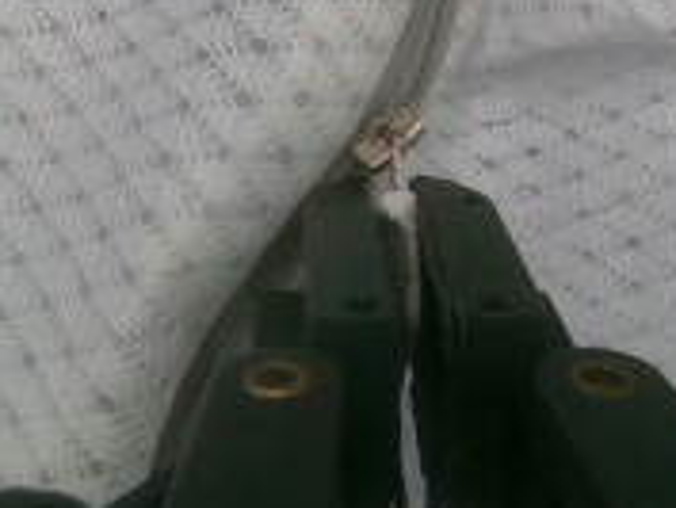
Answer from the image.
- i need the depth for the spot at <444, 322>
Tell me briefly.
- 7.9 cm, roughly.
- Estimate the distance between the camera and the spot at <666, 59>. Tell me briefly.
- Roughly 14.2 cm from the viewpoint.
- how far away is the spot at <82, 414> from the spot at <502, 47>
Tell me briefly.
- About 8.6 cm apart.
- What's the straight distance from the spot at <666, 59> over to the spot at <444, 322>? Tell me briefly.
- Approximately 8.8 cm.
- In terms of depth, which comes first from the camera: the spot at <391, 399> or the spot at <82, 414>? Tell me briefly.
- Pretty sure it's the spot at <391, 399>.
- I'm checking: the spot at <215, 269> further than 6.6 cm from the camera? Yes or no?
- Yes
